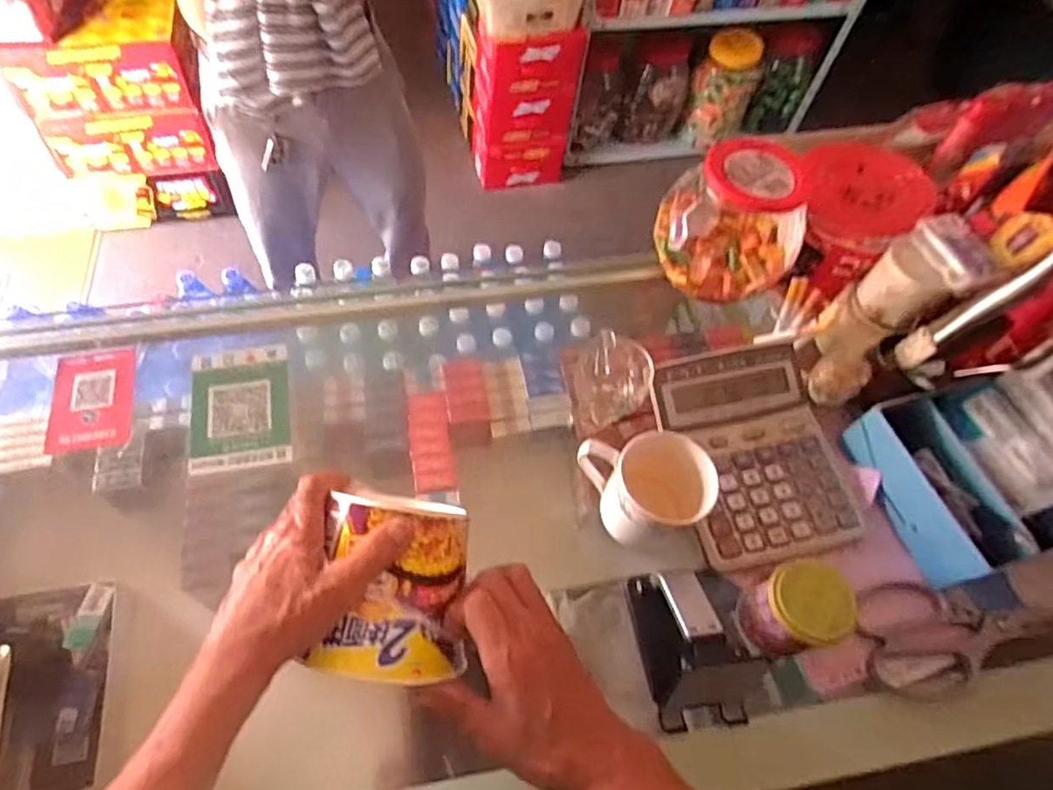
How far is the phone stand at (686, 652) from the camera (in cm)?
50.8
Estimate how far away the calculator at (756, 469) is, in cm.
59.4
